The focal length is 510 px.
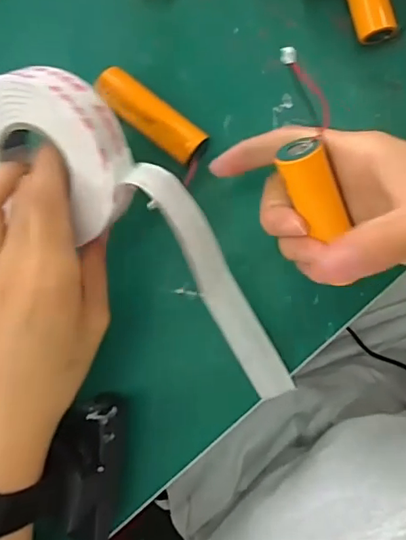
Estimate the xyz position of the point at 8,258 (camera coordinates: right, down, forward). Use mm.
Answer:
(-85, -8, 235)

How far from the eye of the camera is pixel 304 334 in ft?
0.974

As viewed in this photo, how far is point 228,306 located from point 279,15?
0.178 m

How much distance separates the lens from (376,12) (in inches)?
10.38

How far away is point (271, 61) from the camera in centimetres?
28.9

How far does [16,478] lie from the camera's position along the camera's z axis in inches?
10.18

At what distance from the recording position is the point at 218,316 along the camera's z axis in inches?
10.38

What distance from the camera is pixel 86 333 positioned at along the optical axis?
0.254m

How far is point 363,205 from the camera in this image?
0.224 meters

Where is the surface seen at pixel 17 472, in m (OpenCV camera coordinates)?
(-0.083, 0.089, 0.259)

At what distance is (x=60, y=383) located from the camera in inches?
10.05

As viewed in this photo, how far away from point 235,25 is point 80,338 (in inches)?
7.93

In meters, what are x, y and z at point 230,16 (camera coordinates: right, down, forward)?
(0.018, -0.159, 0.292)

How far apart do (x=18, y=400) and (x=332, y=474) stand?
6.44 inches

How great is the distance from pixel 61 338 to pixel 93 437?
0.068 m

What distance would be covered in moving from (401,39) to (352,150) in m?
0.119

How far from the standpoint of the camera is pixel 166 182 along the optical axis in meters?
0.229
